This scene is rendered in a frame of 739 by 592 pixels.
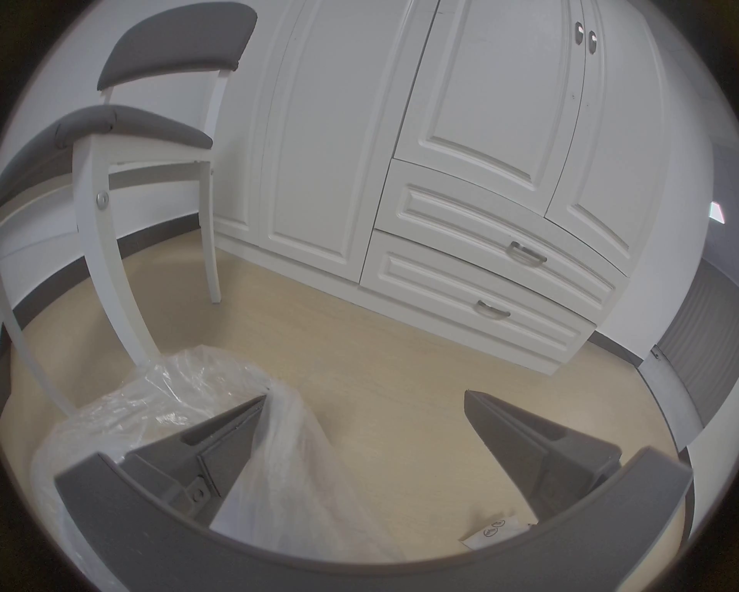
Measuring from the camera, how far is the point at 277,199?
0.55 m

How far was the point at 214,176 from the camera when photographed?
0.57 m

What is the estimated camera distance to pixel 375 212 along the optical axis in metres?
0.49

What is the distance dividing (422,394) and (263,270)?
2.214ft

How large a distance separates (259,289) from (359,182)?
449 millimetres

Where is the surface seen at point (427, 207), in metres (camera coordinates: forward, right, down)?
(0.446, 0.139, -0.212)

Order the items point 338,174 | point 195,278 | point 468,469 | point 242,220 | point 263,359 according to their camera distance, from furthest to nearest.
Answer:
point 242,220 → point 195,278 → point 338,174 → point 263,359 → point 468,469

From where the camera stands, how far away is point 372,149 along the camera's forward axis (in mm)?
417

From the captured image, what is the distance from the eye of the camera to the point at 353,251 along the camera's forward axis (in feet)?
1.86

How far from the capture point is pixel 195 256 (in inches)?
25.89

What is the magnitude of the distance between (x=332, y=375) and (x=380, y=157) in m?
0.52

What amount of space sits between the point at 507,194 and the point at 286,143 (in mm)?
601

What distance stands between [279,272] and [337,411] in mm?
537

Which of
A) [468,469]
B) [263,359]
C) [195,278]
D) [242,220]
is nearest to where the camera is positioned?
[468,469]

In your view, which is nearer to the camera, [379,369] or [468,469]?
[468,469]

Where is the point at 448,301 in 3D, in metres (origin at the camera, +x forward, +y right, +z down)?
(0.551, 0.228, 0.014)

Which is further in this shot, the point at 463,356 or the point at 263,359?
the point at 463,356

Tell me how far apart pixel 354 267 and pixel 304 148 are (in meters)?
0.37

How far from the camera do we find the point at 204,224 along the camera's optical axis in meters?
0.37

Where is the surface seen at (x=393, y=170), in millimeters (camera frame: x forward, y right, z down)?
(425, 59, -299)

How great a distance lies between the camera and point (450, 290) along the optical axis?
53.2cm

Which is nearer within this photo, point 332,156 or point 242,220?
point 332,156

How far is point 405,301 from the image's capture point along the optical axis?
594 millimetres
